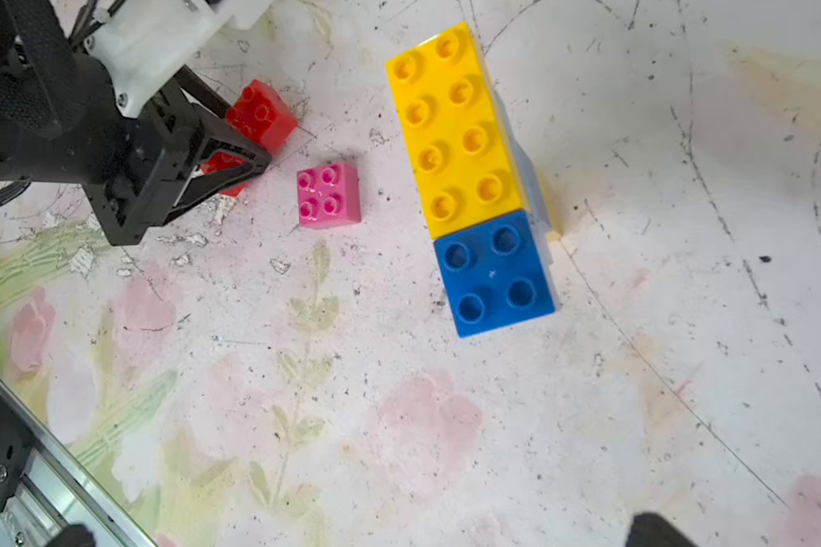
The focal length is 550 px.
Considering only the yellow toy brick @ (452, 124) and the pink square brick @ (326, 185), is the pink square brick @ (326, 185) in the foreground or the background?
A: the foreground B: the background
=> B
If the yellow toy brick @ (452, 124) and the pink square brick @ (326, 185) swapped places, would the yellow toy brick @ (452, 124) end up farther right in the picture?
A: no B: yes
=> A
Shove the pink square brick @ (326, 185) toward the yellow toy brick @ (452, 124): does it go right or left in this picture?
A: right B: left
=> A
